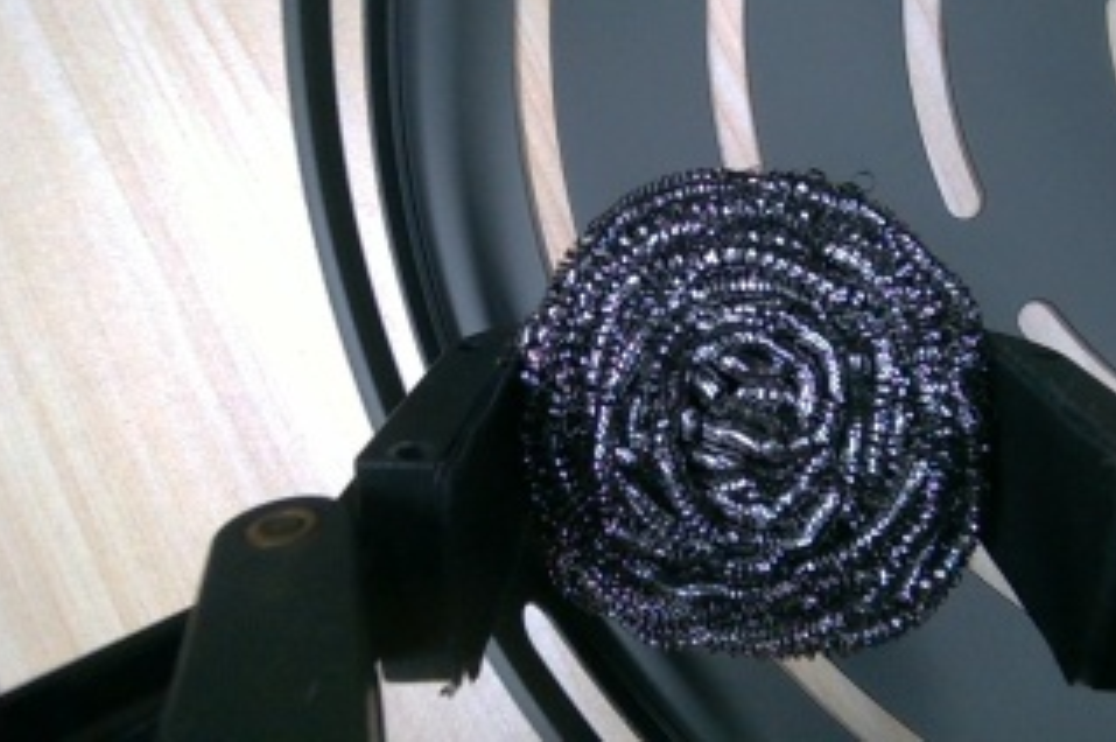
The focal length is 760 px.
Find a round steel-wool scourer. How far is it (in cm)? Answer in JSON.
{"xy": [750, 344], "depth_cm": 7.1}
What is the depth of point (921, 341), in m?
0.073
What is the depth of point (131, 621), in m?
0.163
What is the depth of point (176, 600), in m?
0.162
